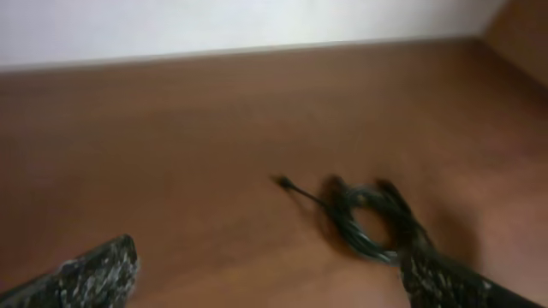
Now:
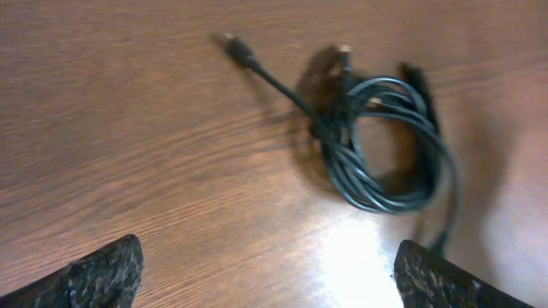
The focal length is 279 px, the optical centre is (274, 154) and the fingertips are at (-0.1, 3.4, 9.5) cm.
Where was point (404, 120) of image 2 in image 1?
[383, 208]
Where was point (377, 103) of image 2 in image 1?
[365, 201]
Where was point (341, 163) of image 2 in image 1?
[349, 233]
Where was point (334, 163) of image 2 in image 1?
[346, 234]
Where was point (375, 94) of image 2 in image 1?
[361, 195]
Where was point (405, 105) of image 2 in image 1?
[382, 199]
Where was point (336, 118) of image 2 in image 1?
[341, 211]
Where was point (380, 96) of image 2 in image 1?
[364, 196]
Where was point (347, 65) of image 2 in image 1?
[342, 182]
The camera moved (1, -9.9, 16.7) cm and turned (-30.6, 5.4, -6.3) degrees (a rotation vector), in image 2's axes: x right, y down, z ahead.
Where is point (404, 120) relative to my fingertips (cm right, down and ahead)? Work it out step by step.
Match in image 1: (383, 208)
Lens distortion: small
Corrected for the turn = (383, 208) rotated by (30.6, -5.4, 6.3) degrees = (358, 66)
Shift in y = 66 − 120 = -54 px
Pixels from centre = 66 − 154 = -88 px
Depth = (focal length × move down − pixels from centre × move ahead) / shift = (279 × (-9.9) − (-88) × 16.7) / (-54) = (-2762.1 − (-1469.6)) / (-54) = -1292.5 / (-54) = 23.9 cm
Right of the camera = (x − centre x) × depth / focal length = (404 − 274) × 23.9 / 279 = 11.1 cm
Down from the camera = (y − centre y) × depth / focal length = (120 − 154) × 23.9 / 279 = -2.9 cm
From the fingertips = (right, down, depth) − fingertips = (11.1, -2.9, 23.9) − (-0.1, 3.4, 9.5) = (11.2, -6.3, 14.4) cm
Between the fingers? no
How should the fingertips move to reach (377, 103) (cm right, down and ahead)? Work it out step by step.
Match in image 1: (365, 201)
Lens distortion: small
Corrected for the turn = (365, 201) rotated by (30.6, -5.4, 6.3) degrees = (342, 57)
Shift in y = 57 − 103 = -46 px
Pixels from centre = 57 − 154 = -97 px
Depth = (focal length × move down − pixels from centre × move ahead) / shift = (279 × (-9.9) − (-97) × 16.7) / (-46) = (-2762.1 − (-1619.9)) / (-46) = -1142.2 / (-46) = 24.8 cm
Right of the camera = (x − centre x) × depth / focal length = (377 − 274) × 24.8 / 279 = 9.2 cm
Down from the camera = (y − centre y) × depth / focal length = (103 − 154) × 24.8 / 279 = -4.5 cm
From the fingertips = (right, down, depth) − fingertips = (9.2, -4.5, 24.8) − (-0.1, 3.4, 9.5) = (9.3, -7.9, 15.3) cm
Between the fingers? no
